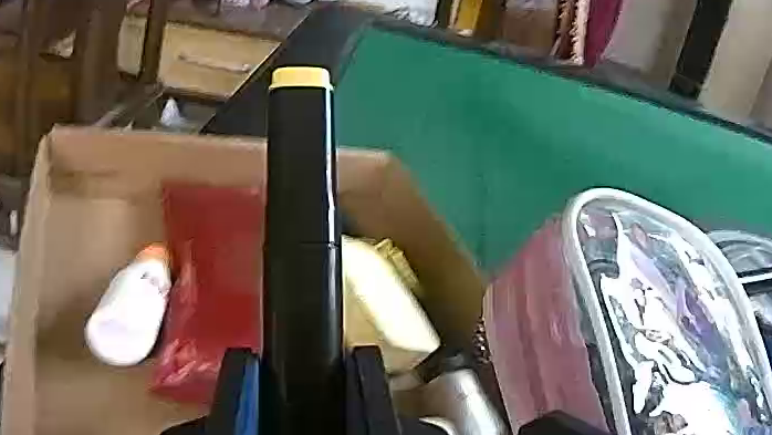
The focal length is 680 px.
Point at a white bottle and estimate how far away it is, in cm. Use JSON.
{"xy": [131, 303], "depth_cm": 25.9}
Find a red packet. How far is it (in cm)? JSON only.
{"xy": [208, 287], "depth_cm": 28.5}
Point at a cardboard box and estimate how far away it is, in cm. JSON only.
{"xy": [62, 331], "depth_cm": 27.7}
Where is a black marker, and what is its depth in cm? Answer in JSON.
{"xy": [302, 331], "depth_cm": 11.6}
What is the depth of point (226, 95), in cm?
212.7
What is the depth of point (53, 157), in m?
0.348
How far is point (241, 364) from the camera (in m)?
0.112
